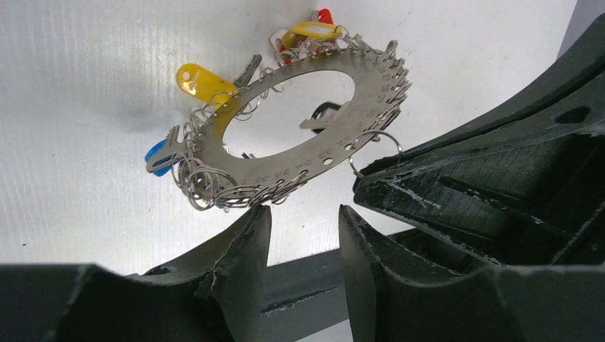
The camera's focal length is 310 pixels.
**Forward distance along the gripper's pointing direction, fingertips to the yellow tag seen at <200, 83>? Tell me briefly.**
The yellow tag seen at <200, 83>: 4.7 inches.

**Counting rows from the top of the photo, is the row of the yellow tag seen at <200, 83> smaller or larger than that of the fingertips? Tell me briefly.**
The row number is smaller for the yellow tag seen at <200, 83>.

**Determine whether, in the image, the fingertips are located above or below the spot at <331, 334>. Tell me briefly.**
The fingertips appear above the spot at <331, 334> in the image.

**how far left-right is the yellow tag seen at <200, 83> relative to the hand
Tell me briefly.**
Roughly 3.1 inches left for the yellow tag seen at <200, 83>.

